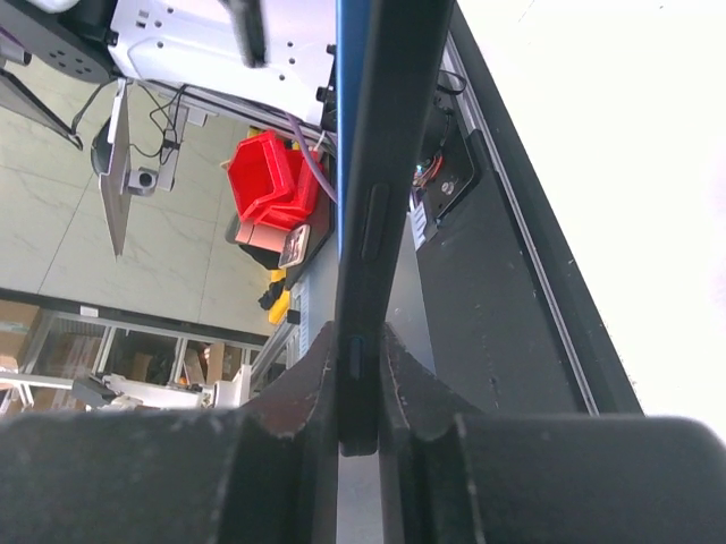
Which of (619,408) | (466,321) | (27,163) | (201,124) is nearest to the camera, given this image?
(619,408)

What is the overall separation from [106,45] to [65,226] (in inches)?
106.51

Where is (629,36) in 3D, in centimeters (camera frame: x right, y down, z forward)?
(18.4, -16.8, 30.5)

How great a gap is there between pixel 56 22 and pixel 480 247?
1.293 ft

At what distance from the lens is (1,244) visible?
238.7 cm

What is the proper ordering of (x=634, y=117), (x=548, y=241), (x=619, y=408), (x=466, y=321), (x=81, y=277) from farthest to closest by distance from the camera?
(x=81, y=277)
(x=466, y=321)
(x=548, y=241)
(x=634, y=117)
(x=619, y=408)

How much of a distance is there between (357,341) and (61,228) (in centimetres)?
306.7

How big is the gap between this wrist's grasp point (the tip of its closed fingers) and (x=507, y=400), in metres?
0.22

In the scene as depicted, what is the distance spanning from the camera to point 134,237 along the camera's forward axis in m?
2.76

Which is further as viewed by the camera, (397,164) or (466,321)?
(466,321)

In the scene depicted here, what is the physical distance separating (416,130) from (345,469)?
52.2cm

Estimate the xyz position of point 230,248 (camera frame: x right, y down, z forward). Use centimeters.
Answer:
(-92.1, -20.1, 305.1)

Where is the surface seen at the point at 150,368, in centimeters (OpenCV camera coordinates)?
(-126.3, 53.8, 259.7)

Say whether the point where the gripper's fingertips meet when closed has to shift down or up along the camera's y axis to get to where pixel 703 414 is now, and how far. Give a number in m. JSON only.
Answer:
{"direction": "down", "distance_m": 0.049}

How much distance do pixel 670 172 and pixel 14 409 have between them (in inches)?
118.02

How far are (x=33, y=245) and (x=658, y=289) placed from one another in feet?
9.88

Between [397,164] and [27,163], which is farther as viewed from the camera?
[27,163]

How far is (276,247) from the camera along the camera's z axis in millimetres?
986

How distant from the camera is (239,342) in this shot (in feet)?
9.12

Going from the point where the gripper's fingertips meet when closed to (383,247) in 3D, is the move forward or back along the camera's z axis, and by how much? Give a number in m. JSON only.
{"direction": "back", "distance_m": 0.059}

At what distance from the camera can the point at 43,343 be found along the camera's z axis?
94.40 inches

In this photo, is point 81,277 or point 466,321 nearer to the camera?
point 466,321

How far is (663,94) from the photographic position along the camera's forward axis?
0.27 meters

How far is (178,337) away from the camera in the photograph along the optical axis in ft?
8.68

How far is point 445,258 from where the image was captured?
17.27 inches

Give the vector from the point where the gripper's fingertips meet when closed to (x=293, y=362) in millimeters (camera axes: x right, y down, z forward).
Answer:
(-130, 138, 670)

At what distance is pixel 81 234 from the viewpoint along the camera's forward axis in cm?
261.7
